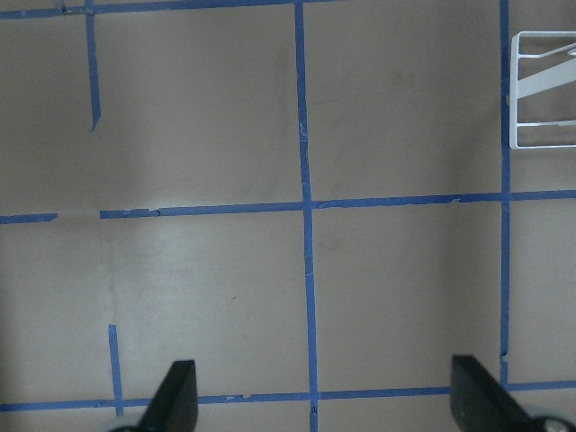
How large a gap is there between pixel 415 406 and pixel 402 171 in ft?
0.954

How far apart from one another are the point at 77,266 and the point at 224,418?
0.260 metres

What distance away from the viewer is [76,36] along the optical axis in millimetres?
481

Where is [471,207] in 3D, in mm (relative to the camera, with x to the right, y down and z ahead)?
(216, -12, 496)

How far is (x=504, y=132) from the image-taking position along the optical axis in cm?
48.8

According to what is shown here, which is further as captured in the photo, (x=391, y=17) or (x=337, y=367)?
(x=337, y=367)

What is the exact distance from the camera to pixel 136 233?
50.1cm

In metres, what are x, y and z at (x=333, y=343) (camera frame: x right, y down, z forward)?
(0.054, 0.154, 0.511)

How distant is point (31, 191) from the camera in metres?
0.498

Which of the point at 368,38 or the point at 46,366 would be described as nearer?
the point at 368,38

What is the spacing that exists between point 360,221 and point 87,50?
376mm

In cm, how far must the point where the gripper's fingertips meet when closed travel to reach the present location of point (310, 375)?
38.0

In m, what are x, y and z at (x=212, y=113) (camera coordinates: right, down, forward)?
(-0.089, -0.121, 0.488)

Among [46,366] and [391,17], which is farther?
[46,366]

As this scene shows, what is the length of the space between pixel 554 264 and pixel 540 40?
10.36 inches

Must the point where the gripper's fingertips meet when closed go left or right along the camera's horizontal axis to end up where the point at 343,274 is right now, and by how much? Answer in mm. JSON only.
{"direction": "right", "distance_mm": 53}

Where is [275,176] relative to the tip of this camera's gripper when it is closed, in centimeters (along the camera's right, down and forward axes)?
(-2.8, -10.6, 33.4)

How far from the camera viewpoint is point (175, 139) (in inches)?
19.34

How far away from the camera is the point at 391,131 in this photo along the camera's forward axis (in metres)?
0.489

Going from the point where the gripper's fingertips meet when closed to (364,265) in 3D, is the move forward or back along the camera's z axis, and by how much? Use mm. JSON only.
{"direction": "forward", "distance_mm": 342}

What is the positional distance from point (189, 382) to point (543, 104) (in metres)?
0.512

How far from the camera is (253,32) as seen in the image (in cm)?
48.0

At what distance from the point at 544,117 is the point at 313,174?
0.910 feet

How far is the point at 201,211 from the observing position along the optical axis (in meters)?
0.498

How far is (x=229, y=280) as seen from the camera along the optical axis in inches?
19.90
